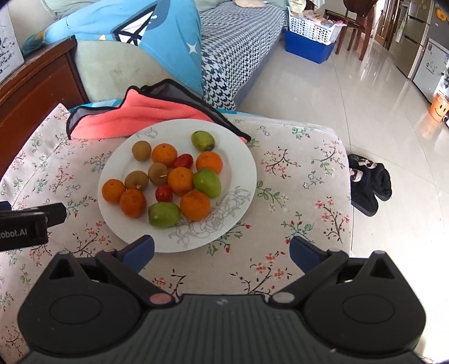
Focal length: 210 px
- Claim one says the green fruit at 206,181 is the smaller object; claim two says the white plate at 237,176 is the smaller object. Which is right, claim two or claim one?
- Claim one.
- Swinging the camera right or left would put the flowered cloth at 301,195 closer to the centre of view. Which is it?
- Right.
- Comparing the white plate at 237,176 with the green fruit at 206,181, is it an error to call the white plate at 237,176 the larger one?
- No.
